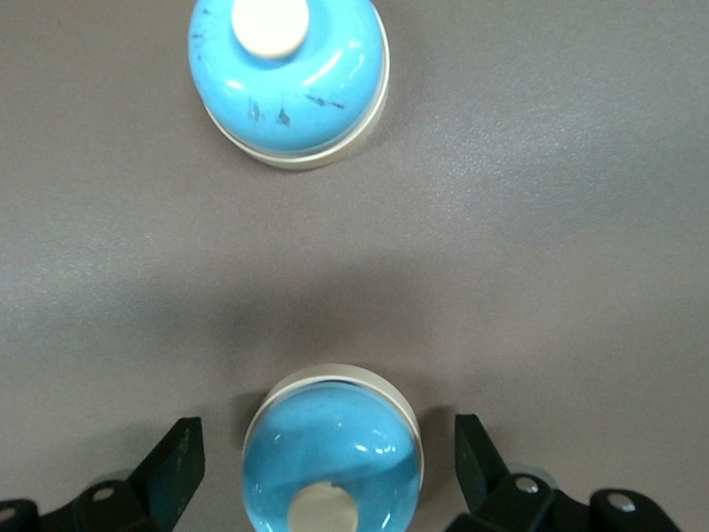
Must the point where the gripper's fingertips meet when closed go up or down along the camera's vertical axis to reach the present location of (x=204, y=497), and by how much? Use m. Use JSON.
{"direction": "down", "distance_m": 0.029}

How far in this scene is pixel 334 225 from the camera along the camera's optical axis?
15.4 cm

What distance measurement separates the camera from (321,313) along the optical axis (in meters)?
0.157

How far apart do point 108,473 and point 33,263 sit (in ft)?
0.279

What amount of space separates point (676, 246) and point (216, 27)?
165mm

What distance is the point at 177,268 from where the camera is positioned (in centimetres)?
15.7

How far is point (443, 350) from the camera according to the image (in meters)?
0.157

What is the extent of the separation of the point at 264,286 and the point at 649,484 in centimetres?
16.0

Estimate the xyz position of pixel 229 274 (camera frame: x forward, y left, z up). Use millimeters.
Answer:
(157, 47, -2)

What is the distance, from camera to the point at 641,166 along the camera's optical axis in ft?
0.489

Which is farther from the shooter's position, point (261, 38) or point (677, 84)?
point (677, 84)

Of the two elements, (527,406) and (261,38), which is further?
(527,406)

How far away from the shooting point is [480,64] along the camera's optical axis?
0.148 metres

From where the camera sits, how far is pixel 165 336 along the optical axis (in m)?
0.159

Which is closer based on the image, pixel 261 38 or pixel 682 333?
pixel 261 38

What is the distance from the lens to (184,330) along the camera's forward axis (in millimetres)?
159

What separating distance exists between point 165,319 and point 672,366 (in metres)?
0.187

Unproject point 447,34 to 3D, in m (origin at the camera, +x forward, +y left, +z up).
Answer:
(0.148, -0.031, 0.081)

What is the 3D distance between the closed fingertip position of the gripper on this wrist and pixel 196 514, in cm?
6.3

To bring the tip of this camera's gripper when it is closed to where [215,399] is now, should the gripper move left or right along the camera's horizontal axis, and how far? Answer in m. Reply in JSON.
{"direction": "left", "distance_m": 0.042}

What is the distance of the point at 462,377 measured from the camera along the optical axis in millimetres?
157

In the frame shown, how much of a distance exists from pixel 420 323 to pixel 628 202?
8.5cm

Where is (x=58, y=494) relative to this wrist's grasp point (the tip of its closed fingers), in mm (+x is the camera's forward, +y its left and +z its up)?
(2, 106, -29)

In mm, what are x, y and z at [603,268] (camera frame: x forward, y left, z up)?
(152, -88, 0)

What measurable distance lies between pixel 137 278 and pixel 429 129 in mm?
119
